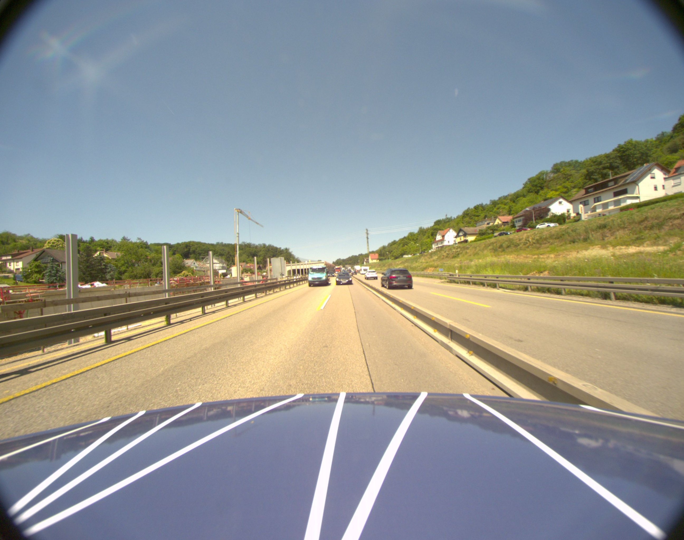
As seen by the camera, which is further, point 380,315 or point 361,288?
point 361,288

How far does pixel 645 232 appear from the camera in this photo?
3085 cm

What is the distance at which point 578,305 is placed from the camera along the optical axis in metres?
9.29

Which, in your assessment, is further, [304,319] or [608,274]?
[608,274]

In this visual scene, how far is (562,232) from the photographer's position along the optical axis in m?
43.8

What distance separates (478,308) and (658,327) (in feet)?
13.7

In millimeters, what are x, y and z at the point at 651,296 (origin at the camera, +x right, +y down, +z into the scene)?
(9805, 760, 7643)

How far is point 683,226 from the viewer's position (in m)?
28.4

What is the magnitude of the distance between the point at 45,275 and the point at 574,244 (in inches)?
5027

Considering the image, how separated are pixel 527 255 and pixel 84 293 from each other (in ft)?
219

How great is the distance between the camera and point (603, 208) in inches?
2149

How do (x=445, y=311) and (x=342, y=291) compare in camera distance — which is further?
(x=342, y=291)

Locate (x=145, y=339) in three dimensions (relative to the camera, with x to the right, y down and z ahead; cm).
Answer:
(-552, 186, 670)

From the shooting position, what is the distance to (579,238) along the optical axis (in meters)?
39.5

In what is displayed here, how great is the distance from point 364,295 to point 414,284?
3.55 m

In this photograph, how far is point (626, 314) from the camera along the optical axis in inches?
290

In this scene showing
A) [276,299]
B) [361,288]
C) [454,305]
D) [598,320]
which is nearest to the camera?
[598,320]

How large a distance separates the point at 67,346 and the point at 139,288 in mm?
41109

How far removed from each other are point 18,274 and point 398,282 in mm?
109958

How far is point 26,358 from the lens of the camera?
415 centimetres

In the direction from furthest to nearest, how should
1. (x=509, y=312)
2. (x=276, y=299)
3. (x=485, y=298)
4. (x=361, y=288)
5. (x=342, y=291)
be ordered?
(x=361, y=288) → (x=342, y=291) → (x=276, y=299) → (x=485, y=298) → (x=509, y=312)

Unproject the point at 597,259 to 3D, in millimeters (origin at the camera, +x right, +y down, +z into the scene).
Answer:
(17516, -884, 16543)

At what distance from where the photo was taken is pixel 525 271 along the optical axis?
2120cm
